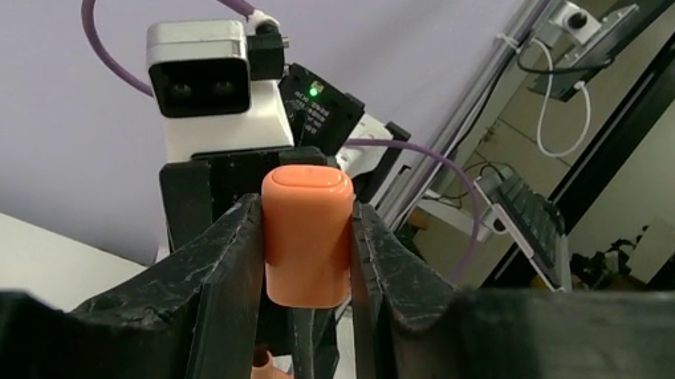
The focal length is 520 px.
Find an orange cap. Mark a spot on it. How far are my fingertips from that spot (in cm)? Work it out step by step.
Where the fingertips would meet: at (306, 212), depth ≈ 14.9 cm
Orange cap: at (308, 199), depth ≈ 12.9 cm
Forward = object depth - fingertip depth = 12.9 - 14.9 = -2.0 cm
Right of the fingertips ≈ 0.1 cm
Down from the fingertips ≈ -0.6 cm
Total distance = √(forward² + right² + down²) = √((-2.0)² + 0.1² + (-0.6)²) = 2.1 cm
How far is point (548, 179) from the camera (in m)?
3.471
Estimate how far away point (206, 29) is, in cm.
21.9
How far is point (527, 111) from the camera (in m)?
3.800
